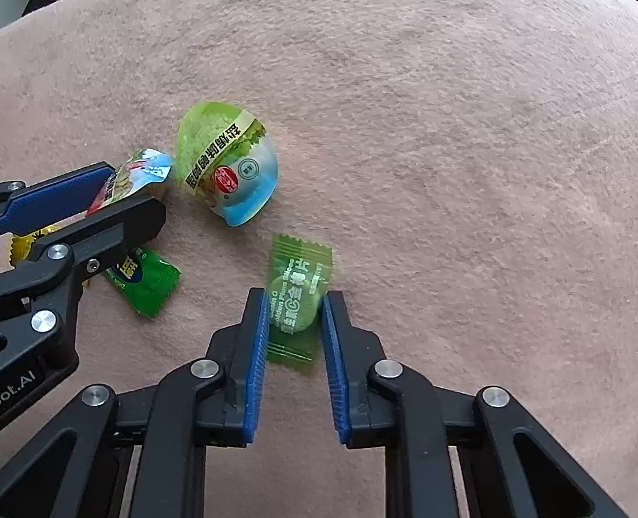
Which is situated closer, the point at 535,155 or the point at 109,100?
the point at 535,155

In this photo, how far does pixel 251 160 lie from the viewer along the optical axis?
11.3 cm

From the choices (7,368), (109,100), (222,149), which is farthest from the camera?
(109,100)

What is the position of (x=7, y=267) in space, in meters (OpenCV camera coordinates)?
(-0.178, 0.012, 0.149)

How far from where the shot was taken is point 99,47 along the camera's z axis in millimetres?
146

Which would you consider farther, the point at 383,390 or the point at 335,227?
the point at 335,227

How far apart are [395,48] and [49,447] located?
17.1 centimetres

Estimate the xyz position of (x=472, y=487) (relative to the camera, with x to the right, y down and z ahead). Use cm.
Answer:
(3.4, 5.0, 6.1)

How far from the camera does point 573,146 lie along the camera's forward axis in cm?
11.8

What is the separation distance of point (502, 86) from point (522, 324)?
96mm

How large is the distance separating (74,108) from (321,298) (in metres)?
0.162

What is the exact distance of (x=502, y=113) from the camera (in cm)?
12.2

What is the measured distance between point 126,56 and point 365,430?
0.190m

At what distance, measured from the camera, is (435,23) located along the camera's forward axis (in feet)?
0.412

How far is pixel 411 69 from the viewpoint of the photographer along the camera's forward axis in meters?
0.127

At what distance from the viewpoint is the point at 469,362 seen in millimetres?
122

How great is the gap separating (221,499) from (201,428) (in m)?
0.097

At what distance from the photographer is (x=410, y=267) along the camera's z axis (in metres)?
0.126

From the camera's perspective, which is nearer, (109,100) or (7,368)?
(7,368)

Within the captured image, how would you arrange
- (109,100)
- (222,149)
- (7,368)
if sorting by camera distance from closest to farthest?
(7,368) → (222,149) → (109,100)

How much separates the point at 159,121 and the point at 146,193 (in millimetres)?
42

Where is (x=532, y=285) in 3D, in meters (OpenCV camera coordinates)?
(0.082, 0.013, 0.120)

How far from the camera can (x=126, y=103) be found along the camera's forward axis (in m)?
0.141
